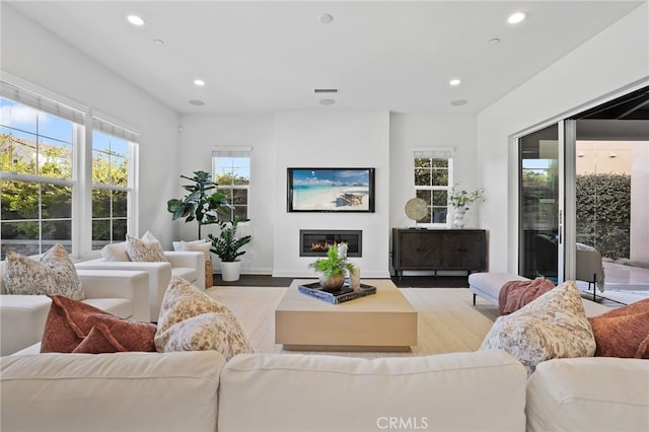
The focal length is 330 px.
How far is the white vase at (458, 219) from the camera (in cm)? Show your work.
Edge pixels: (459, 208), (458, 228)
Physical size: about 33.4 cm
Apparent size = sqrt((459 - 458)^2 + (228 - 208)^2) = 20 px
Distance = focal length * physical size / apparent size = 330 * 33.4 / 20 = 551.1 cm
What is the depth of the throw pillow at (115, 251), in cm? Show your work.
Edge pixels: (100, 253), (127, 253)
Physical size: about 28.4 cm
Apparent size = 127 - 100 = 27 px
Distance = focal length * physical size / apparent size = 330 * 28.4 / 27 = 347.1 cm
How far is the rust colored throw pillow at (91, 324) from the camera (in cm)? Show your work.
Edge pixels: (44, 324), (156, 327)
Physical size: about 34.1 cm
Apparent size = sqrt((156 - 44)^2 + (327 - 324)^2) = 112 px
Distance = focal length * physical size / apparent size = 330 * 34.1 / 112 = 100.5 cm
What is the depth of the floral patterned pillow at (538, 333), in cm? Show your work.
Edge pixels: (479, 349), (586, 314)
Physical size: about 34.2 cm
Apparent size = sqrt((586 - 479)^2 + (349 - 314)^2) = 113 px
Distance = focal length * physical size / apparent size = 330 * 34.2 / 113 = 99.9 cm
